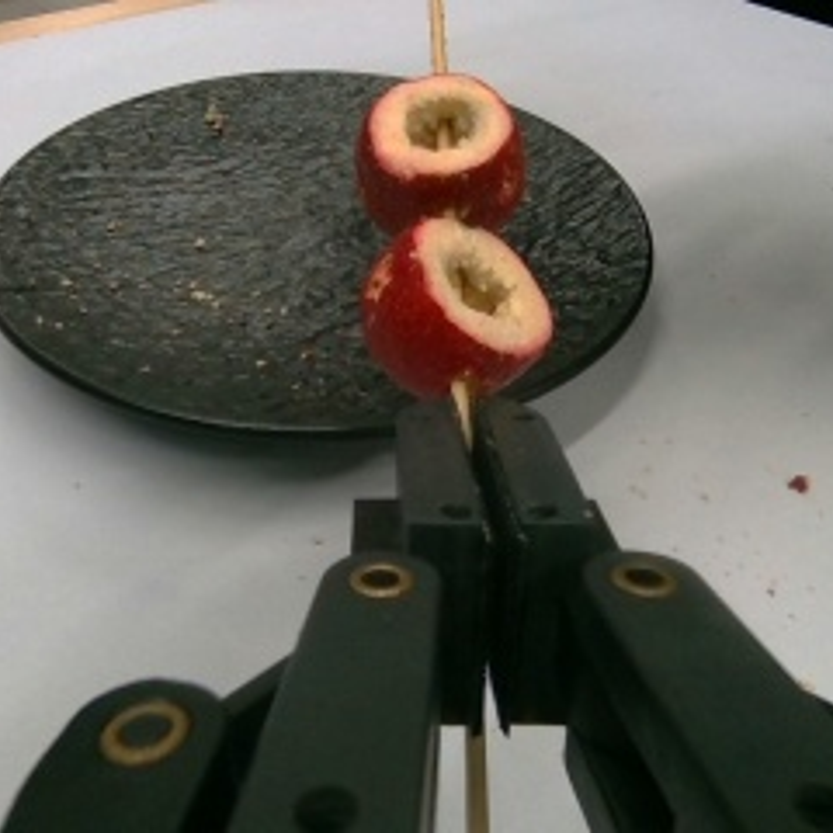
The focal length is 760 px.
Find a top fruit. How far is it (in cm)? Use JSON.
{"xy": [439, 150], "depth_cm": 12.5}
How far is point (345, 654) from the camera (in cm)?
6.1
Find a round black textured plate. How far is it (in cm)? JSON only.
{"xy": [178, 244], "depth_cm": 24.3}
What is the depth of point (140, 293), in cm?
22.2
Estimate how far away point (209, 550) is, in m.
0.17
